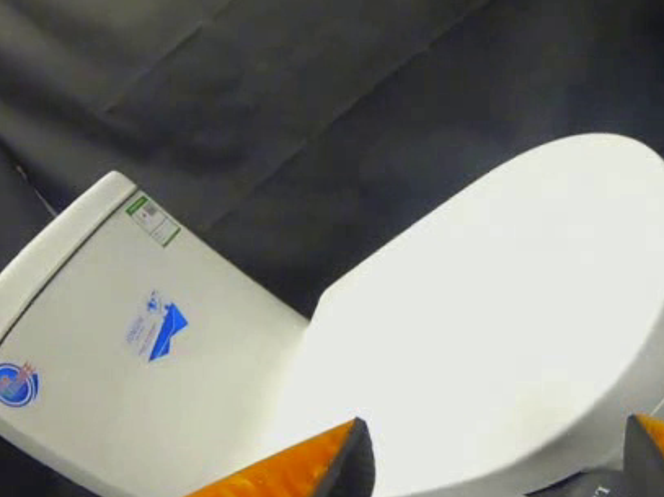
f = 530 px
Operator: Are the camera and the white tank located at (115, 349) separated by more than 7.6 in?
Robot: Yes.
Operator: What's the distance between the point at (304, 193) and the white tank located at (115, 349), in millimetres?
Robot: 791
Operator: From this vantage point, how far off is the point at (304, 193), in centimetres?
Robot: 118.7
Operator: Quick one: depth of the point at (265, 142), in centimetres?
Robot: 114.8
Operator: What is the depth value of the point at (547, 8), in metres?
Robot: 0.905
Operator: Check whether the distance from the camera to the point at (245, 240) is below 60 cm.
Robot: No.
